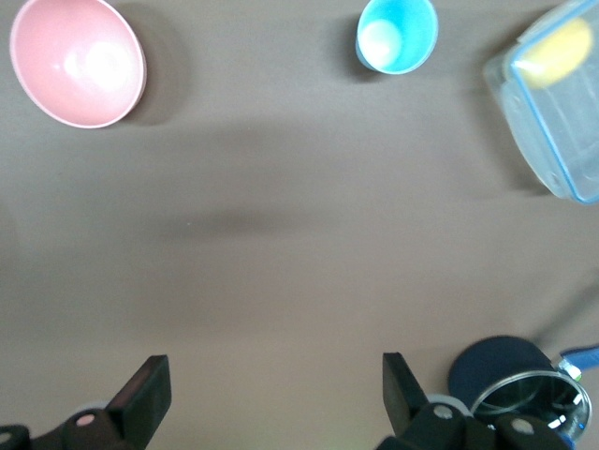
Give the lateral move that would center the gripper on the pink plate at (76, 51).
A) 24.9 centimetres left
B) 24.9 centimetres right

A)

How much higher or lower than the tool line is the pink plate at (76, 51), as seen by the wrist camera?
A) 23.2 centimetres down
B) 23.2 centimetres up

B)

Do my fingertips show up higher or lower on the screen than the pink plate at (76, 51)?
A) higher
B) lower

B)

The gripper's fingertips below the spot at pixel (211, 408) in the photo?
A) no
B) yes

A)

